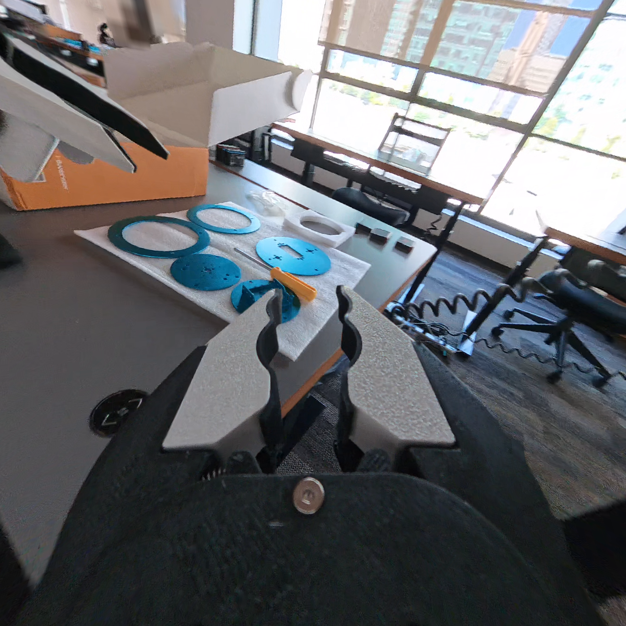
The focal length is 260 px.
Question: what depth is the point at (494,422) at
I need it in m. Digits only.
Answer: 0.07

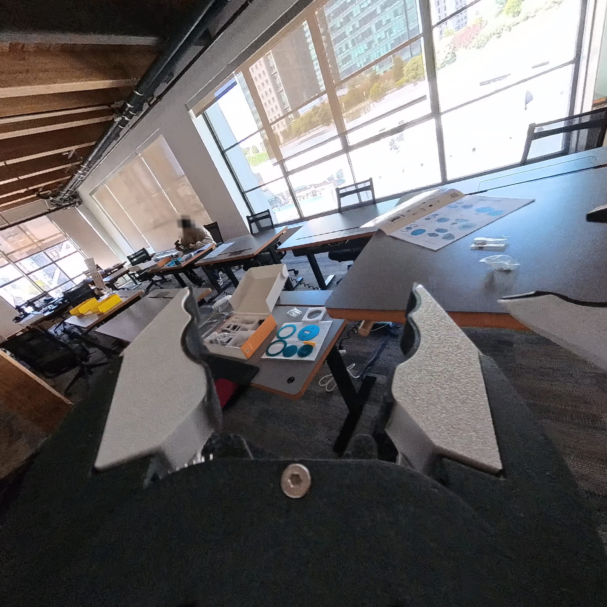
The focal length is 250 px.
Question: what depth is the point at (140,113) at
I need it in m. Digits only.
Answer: 4.73

